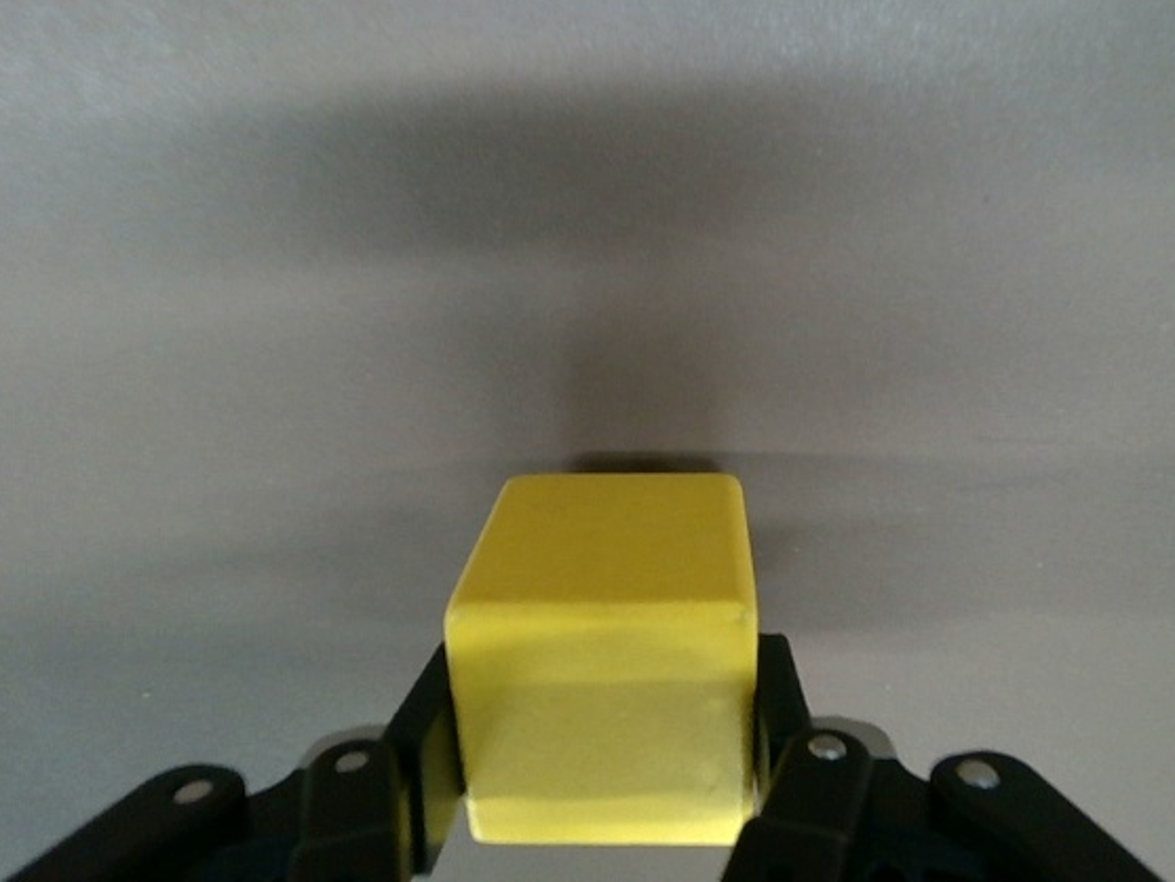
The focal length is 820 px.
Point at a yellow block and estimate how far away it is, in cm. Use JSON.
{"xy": [602, 627], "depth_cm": 13.2}
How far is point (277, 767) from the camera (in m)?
0.24
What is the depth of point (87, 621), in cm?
22.4
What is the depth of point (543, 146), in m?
0.17
